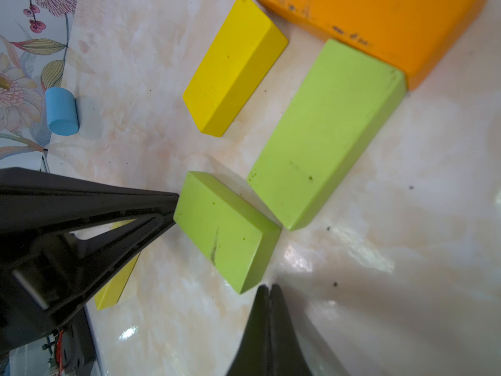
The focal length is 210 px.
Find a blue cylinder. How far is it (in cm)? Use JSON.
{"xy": [61, 107], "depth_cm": 27.5}
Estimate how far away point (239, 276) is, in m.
0.091
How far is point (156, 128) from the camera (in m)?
0.169
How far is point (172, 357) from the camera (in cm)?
14.2
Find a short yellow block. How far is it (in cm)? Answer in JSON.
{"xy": [249, 44], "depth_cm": 9.7}
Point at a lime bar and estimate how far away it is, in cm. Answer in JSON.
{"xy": [349, 96], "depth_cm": 7.0}
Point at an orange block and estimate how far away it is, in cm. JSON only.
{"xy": [407, 33], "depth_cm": 6.2}
